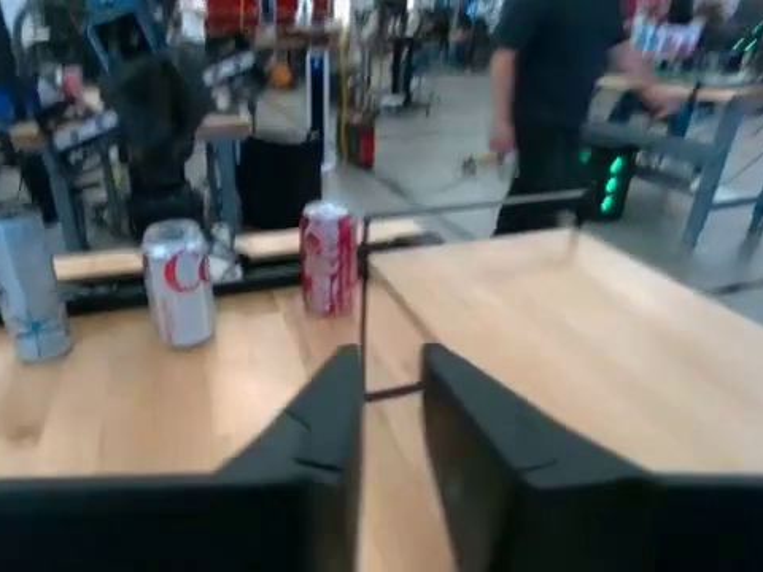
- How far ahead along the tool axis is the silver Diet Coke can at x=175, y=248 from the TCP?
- That'd be 37.8 centimeters.
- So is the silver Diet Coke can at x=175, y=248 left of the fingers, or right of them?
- For the silver Diet Coke can at x=175, y=248, it's left.
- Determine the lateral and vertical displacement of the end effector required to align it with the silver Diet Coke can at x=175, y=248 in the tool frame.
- Aligning the claw with the silver Diet Coke can at x=175, y=248 in the gripper's own frame takes 16.5 centimeters left and 8.7 centimeters down.
